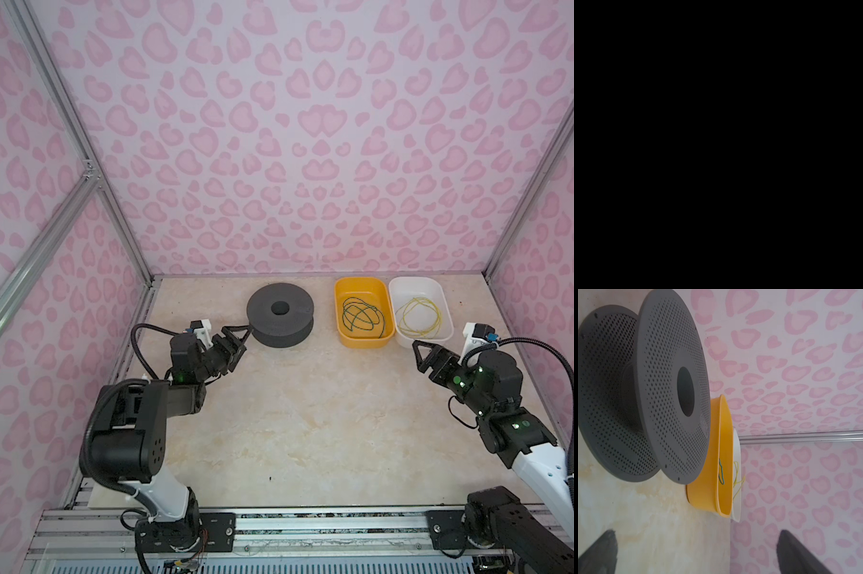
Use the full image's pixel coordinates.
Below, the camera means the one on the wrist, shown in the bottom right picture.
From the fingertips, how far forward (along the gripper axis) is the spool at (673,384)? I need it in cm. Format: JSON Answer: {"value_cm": 13}
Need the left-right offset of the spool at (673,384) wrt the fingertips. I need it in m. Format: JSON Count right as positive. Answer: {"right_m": -0.02}
